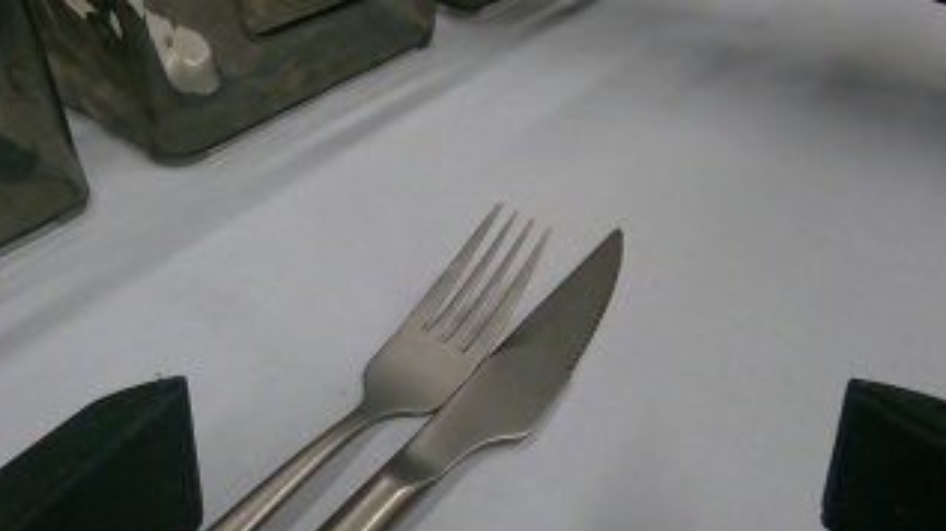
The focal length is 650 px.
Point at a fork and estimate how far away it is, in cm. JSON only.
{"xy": [437, 347], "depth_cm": 17.2}
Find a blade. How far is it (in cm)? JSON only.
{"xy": [490, 413], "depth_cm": 15.7}
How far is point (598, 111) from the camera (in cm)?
27.3
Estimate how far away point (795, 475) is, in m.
0.161
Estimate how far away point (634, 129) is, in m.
0.267
